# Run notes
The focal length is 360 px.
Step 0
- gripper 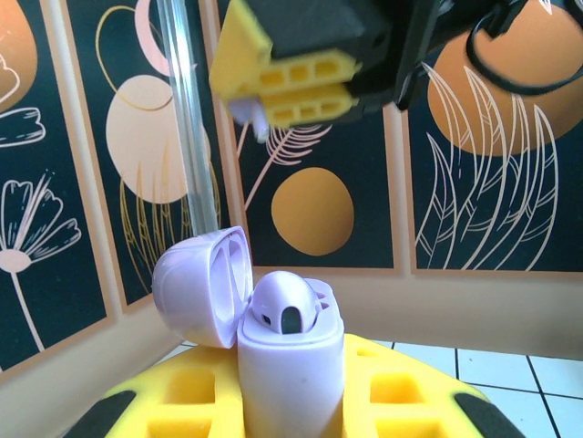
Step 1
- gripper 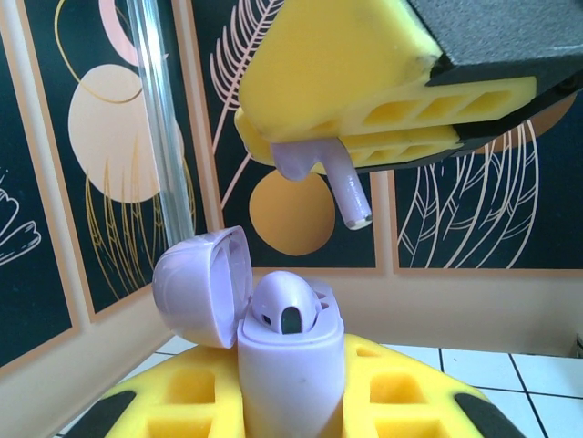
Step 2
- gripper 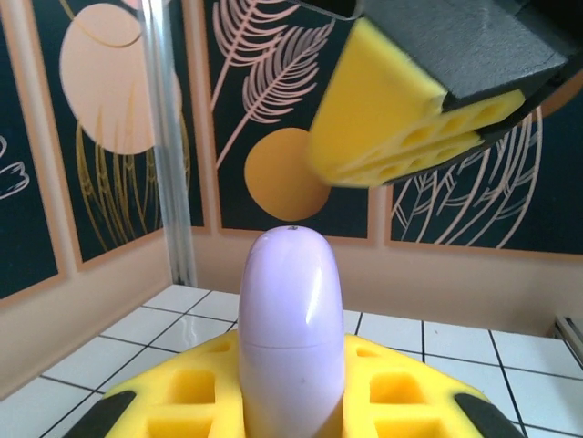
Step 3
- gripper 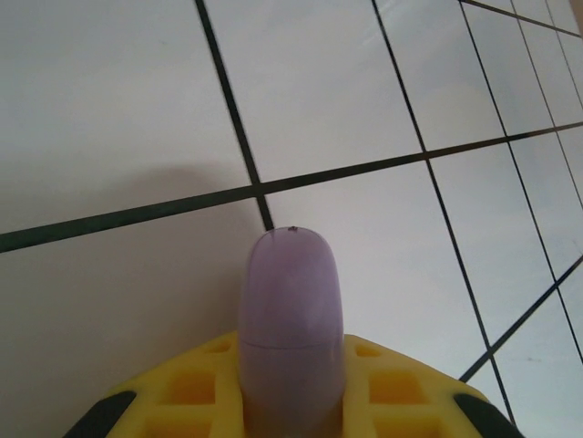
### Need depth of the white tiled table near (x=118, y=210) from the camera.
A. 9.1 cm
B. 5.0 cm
A

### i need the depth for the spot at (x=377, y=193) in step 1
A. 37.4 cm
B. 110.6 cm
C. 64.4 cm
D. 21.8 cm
C

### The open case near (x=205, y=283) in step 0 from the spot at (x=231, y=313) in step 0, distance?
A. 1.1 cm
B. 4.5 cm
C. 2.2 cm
A

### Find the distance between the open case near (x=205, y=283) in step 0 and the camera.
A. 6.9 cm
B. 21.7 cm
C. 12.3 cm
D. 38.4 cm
A

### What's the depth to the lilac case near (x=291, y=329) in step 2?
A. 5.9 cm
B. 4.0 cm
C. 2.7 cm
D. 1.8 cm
A

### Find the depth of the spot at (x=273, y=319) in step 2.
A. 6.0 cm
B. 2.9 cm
A

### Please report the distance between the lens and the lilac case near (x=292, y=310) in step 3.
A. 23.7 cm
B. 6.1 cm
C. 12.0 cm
B

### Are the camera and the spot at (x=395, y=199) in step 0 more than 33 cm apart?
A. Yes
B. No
A

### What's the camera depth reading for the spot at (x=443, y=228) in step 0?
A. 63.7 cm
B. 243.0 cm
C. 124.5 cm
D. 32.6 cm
A

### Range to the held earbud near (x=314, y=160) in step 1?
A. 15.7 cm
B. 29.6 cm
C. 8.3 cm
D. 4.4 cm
C

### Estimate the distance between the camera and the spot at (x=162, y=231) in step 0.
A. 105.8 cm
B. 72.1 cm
B

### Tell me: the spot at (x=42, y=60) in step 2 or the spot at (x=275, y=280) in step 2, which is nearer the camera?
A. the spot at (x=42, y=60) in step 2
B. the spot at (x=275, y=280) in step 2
B

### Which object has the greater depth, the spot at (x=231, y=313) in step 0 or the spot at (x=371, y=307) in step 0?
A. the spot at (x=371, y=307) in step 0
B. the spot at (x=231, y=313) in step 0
A

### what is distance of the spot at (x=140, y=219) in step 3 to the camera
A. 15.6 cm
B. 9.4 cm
B

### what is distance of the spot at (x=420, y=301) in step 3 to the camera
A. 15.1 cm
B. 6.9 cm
A

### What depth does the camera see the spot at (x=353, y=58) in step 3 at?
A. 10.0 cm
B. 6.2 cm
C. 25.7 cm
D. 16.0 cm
D

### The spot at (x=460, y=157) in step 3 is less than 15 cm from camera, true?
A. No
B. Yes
A

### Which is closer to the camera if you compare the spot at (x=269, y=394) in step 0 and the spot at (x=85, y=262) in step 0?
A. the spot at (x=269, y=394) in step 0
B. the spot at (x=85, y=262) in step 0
A

